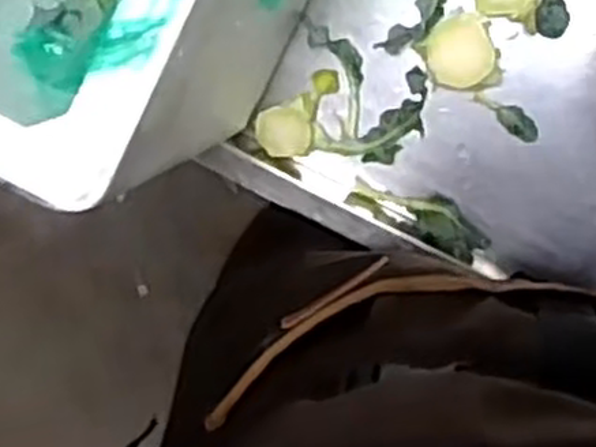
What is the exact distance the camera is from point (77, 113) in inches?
17.30

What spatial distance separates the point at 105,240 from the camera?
1569mm

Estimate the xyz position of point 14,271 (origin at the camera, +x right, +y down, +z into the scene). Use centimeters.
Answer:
(-44.6, 7.0, 163.4)

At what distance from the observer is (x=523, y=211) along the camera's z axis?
67.3 cm

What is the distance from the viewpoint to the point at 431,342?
1.486ft

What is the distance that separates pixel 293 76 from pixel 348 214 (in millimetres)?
104

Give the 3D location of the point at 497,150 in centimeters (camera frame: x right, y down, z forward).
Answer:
(14.1, -5.1, 66.6)

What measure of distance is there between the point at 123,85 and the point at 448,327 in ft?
0.615

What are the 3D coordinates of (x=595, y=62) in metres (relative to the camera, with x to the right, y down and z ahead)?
(0.204, -0.110, 0.634)

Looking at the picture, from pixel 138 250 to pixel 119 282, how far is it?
6.0 cm

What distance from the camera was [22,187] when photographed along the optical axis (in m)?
0.456

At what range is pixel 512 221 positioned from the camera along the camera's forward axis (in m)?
0.677

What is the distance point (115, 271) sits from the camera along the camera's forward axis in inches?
62.09

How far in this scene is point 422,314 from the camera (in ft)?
1.561

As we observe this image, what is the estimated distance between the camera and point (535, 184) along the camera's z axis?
0.665 metres
